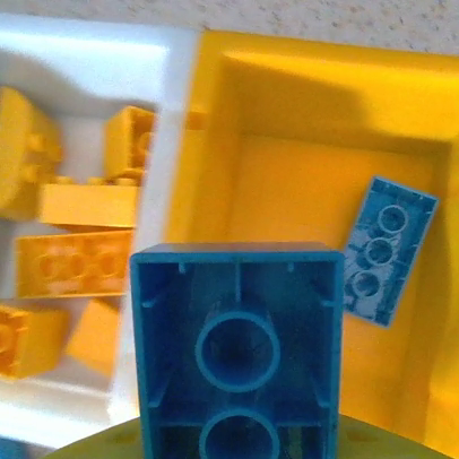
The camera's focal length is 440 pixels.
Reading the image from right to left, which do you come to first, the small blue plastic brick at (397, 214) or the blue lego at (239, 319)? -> the small blue plastic brick
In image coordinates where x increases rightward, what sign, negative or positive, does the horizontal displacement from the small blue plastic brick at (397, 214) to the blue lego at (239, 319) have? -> negative
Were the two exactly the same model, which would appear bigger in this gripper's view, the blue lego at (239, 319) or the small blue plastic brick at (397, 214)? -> the blue lego
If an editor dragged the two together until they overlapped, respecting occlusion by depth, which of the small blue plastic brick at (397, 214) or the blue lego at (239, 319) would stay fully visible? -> the blue lego
